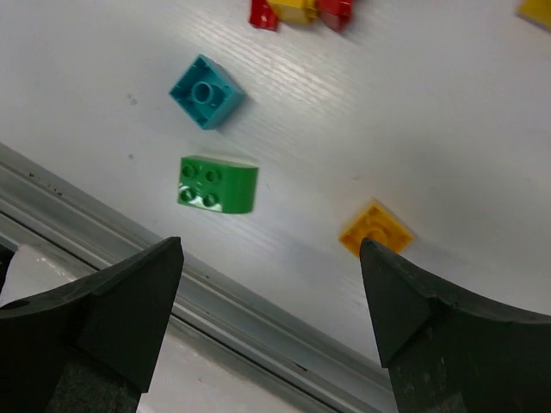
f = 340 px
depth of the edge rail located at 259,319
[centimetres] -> Looks like 25.6 centimetres.
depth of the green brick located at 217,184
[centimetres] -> Looks like 21.4 centimetres.
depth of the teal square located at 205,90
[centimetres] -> Looks like 20.7 centimetres.
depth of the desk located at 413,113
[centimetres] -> Looks like 20.2 centimetres.
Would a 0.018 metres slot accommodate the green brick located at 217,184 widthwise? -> No
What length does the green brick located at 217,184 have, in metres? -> Roughly 0.050 metres at its longest.
